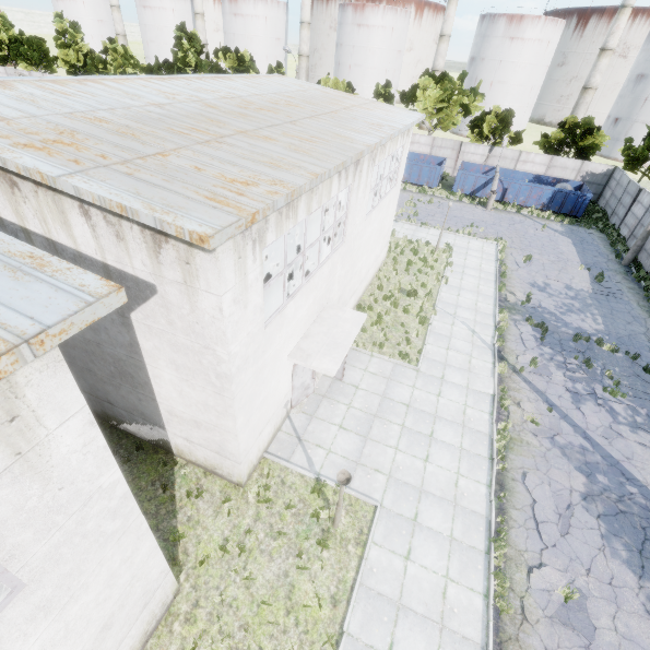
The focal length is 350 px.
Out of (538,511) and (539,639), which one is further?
(538,511)

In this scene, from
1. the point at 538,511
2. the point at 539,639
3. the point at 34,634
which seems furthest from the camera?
the point at 538,511

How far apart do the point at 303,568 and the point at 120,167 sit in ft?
31.3

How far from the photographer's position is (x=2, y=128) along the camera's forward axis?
20.3 feet

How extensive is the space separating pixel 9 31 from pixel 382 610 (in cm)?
9131

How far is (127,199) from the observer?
504 centimetres

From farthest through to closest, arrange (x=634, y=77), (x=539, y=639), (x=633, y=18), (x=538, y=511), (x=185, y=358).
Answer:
1. (x=633, y=18)
2. (x=634, y=77)
3. (x=538, y=511)
4. (x=539, y=639)
5. (x=185, y=358)

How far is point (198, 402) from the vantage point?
8457 mm

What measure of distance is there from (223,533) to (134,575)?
326 cm

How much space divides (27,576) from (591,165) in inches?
1864

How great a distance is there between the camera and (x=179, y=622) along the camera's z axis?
785 cm

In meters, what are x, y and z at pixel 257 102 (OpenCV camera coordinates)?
(-2.38, -7.88, 12.17)

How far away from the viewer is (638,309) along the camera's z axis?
20050 mm

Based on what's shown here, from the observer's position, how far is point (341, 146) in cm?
956

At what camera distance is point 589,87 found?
2091 inches

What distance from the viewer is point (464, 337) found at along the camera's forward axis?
16.7m

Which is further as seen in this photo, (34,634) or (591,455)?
(591,455)

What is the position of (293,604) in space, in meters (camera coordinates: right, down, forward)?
(-0.73, 6.47, 8.25)

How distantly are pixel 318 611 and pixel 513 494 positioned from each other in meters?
6.62

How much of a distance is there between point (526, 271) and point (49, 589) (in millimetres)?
25548

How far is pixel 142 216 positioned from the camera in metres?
4.91

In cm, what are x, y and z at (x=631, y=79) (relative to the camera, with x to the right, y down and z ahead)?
(4815, -3862, 5373)
